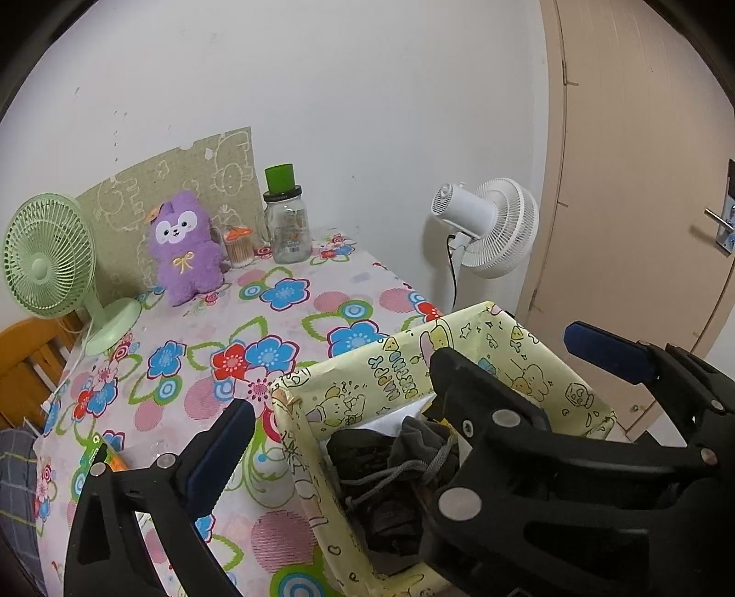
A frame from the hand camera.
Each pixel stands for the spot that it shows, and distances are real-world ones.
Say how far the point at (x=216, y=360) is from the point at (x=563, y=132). 48.4 in
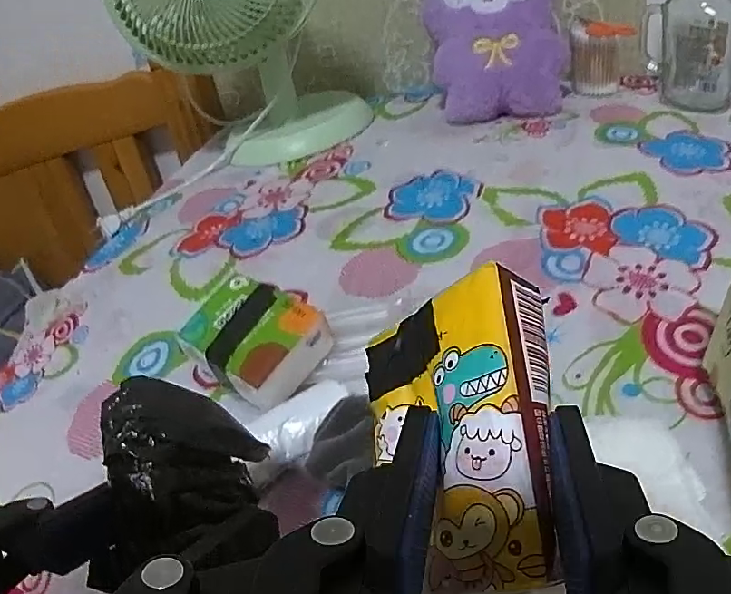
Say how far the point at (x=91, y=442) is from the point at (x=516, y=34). 19.2 in
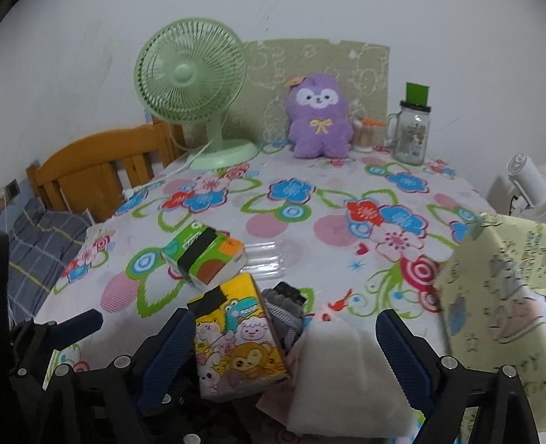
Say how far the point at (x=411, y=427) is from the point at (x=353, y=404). 1.8 in
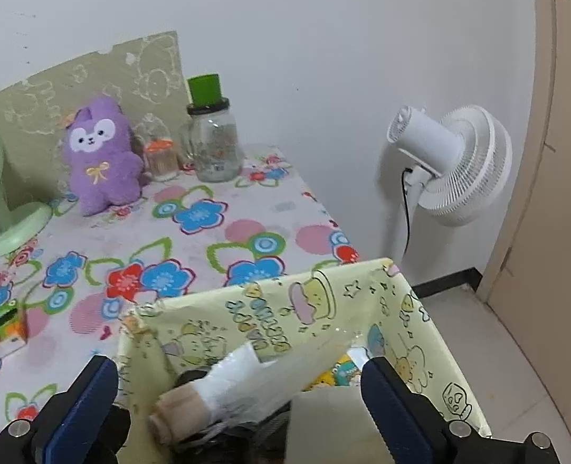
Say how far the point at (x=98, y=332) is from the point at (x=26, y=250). 11.6 in
